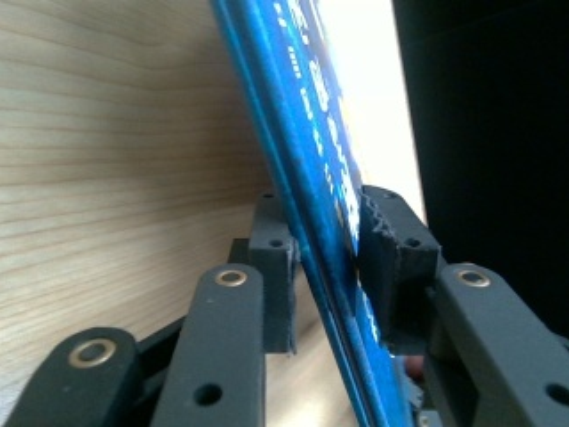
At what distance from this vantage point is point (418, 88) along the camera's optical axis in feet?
4.035

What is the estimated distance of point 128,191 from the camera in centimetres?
14.5

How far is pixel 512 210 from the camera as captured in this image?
3.907 ft

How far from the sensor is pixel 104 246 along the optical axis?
13.4 centimetres

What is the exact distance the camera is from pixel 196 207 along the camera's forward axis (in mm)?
175

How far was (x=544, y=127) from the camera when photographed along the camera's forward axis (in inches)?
43.99

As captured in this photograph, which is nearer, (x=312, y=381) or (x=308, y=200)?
(x=308, y=200)

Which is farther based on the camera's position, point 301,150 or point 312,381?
point 312,381

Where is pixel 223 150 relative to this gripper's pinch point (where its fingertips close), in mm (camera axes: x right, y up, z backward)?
(-42, 34, -83)

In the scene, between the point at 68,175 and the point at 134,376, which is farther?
the point at 68,175

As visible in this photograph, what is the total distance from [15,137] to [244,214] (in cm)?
11.0

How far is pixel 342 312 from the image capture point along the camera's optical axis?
0.096m

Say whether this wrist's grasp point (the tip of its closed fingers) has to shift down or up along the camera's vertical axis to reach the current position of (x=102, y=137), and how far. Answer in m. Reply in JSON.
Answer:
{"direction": "up", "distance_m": 0.029}

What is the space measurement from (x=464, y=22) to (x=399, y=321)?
1.320 m

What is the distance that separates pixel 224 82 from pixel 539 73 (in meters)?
1.228

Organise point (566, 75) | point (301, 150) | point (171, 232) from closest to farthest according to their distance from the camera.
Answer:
1. point (301, 150)
2. point (171, 232)
3. point (566, 75)

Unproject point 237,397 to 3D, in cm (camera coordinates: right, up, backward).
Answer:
(-0.6, -2.3, -4.9)

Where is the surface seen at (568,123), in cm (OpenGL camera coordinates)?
(81.9, 25.9, -109.7)

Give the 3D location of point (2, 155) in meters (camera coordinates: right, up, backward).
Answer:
(-0.080, 0.016, -0.110)

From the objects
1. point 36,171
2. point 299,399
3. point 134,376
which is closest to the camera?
point 134,376

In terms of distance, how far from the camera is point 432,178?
4.151 ft

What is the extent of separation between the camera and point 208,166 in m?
0.185

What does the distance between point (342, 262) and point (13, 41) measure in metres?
0.117

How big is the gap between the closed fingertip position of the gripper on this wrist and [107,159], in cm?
8.2

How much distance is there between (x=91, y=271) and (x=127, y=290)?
0.016 metres

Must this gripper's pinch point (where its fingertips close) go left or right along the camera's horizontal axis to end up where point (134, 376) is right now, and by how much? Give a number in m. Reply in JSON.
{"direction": "left", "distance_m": 0.033}

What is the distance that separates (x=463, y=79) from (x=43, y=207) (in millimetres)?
1292
